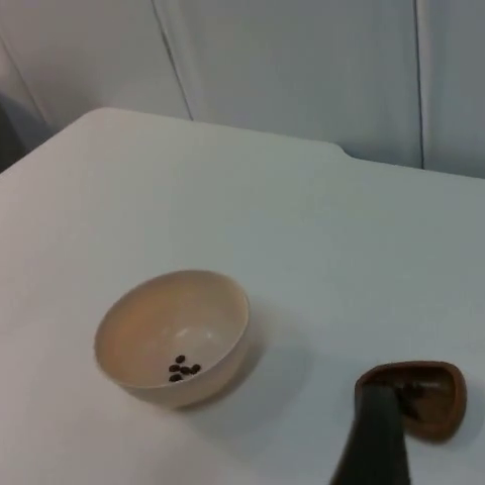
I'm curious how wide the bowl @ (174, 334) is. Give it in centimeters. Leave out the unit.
14.5
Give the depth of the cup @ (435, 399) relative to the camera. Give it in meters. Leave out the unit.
0.539
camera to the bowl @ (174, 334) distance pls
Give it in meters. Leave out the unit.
0.637
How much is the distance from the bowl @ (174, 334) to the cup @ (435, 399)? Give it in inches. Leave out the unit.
10.7
